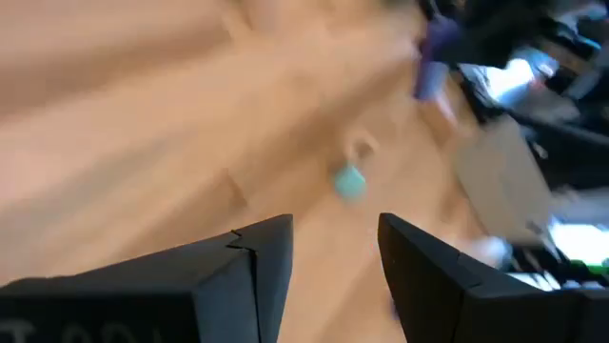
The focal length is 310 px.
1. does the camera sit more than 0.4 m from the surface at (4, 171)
no
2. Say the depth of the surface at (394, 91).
0.468 m
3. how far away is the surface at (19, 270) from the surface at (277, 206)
0.177 m
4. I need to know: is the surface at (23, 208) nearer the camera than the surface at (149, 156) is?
yes
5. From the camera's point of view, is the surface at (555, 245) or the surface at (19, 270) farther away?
the surface at (555, 245)
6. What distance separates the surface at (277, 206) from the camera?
0.285 m
